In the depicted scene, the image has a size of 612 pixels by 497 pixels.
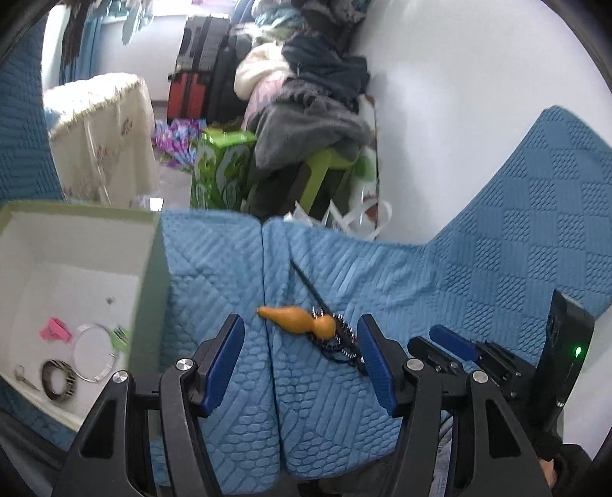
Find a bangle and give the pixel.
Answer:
(94,352)

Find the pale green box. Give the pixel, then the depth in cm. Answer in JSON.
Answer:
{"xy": [149, 268], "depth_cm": 14.8}

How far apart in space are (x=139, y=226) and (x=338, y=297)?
0.842ft

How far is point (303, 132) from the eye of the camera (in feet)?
1.87

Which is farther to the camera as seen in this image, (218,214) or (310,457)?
(218,214)

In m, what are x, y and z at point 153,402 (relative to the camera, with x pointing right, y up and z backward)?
(-0.053, -0.053, -0.060)

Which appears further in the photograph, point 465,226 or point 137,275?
point 465,226

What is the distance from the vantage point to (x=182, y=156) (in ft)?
3.41

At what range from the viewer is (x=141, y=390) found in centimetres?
6.1

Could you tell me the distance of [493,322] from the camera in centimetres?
30.9

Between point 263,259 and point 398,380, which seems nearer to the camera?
point 398,380

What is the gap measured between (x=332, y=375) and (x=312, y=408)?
0.153 ft

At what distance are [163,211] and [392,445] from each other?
0.45m

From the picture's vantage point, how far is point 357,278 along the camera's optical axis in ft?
1.17

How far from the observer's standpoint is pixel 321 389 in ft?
0.74

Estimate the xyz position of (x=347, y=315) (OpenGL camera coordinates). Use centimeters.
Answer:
(6.3, -7.9, -30.8)

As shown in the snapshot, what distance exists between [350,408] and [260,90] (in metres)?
1.09

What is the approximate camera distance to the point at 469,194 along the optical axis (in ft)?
1.52

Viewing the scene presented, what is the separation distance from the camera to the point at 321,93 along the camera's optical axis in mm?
644
